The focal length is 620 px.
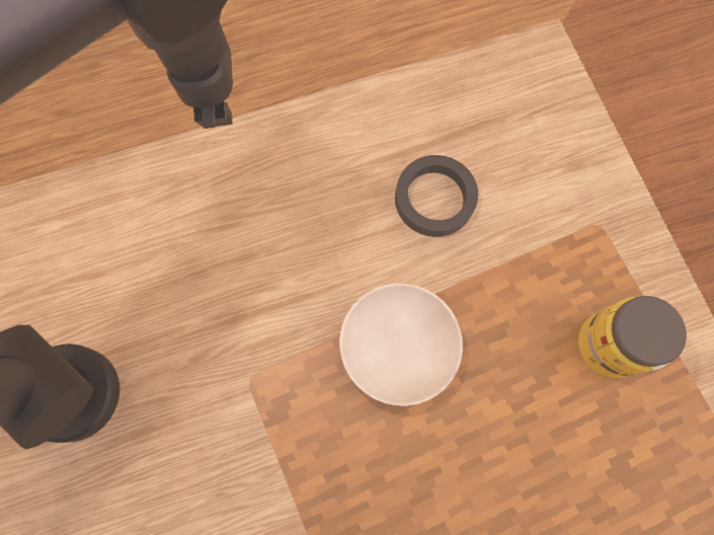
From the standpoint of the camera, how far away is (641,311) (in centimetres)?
68.1

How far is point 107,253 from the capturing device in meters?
0.790

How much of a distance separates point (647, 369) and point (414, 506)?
30.1 centimetres

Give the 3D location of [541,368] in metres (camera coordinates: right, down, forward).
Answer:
(0.226, 0.124, 0.767)

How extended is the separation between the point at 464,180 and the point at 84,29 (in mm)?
548

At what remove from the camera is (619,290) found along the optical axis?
0.798 m

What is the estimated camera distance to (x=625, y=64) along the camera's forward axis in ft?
6.019

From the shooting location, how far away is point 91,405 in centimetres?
70.4

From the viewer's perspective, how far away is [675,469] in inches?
29.13

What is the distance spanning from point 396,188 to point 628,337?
0.325 metres

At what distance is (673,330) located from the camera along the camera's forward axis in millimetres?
676

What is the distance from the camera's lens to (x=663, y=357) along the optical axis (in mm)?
668

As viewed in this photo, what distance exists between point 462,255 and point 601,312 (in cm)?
17.9

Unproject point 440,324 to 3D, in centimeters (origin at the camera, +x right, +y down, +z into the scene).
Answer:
(10.2, 7.0, 76.2)

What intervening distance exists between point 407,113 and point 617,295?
1.197 feet

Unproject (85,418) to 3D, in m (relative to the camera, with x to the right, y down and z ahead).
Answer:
(-0.310, 0.173, 0.700)

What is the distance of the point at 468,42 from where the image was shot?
2.885 ft
